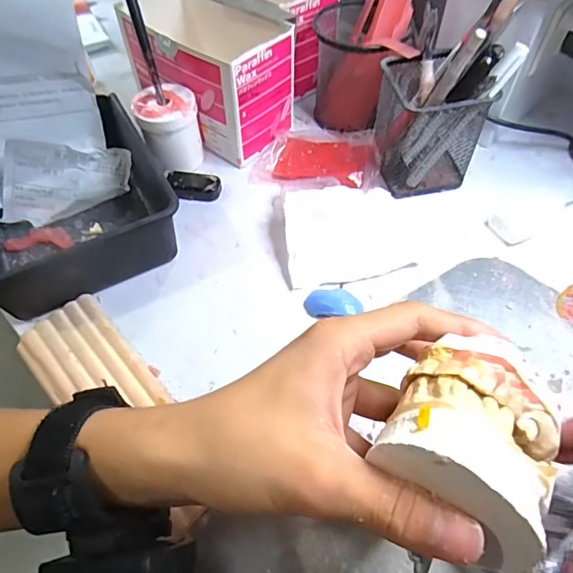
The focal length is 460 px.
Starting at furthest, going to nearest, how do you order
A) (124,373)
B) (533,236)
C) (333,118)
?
(333,118), (533,236), (124,373)

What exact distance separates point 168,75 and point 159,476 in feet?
1.218

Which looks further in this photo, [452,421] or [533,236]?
[533,236]

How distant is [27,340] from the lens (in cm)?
34.5

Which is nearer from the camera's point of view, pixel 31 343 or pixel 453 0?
pixel 31 343

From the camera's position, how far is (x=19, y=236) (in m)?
0.402

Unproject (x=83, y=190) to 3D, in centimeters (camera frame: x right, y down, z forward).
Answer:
(-17.4, -8.2, 39.1)

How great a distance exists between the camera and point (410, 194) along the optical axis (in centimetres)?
42.6

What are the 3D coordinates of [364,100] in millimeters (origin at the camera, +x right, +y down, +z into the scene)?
(80, -189, 462)

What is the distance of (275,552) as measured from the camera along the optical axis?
0.868 ft

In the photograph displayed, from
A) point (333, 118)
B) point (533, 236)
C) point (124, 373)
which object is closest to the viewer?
point (124, 373)

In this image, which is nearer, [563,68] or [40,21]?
[40,21]

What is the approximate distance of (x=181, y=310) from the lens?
36.2 centimetres

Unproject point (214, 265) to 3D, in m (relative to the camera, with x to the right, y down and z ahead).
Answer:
(-0.060, -0.018, 0.385)

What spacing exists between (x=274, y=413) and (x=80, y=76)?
366 millimetres

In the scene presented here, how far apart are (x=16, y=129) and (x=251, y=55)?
218 millimetres

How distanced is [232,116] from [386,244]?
179 millimetres

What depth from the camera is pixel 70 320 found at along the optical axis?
1.148ft

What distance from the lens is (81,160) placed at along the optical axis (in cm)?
41.1

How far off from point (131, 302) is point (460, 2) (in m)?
0.385

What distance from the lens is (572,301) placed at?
35.7 centimetres

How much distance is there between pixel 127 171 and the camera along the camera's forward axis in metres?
0.429

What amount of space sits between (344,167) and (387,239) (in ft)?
0.308
